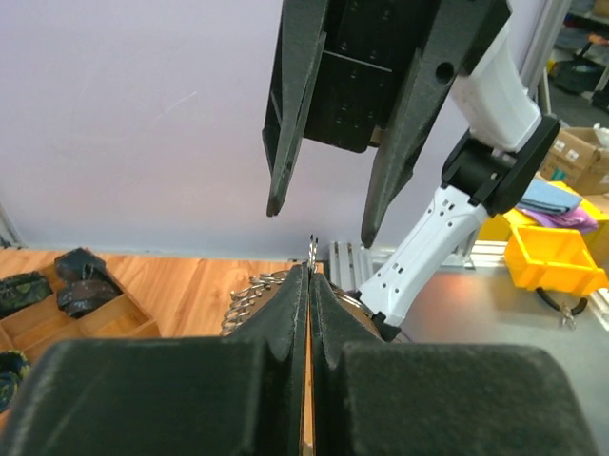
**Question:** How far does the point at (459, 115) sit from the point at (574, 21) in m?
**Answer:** about 5.506 m

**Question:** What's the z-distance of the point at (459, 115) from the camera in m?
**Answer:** about 0.676 m

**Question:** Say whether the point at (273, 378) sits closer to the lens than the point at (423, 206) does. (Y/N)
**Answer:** Y

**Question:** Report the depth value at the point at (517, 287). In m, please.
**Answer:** about 0.758 m

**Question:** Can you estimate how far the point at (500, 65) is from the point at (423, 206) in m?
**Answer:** about 0.471 m

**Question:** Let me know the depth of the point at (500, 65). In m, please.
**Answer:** about 0.336 m

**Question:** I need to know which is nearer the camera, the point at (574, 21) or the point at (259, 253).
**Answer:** the point at (259, 253)

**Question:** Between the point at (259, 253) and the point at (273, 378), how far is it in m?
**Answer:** about 0.826 m

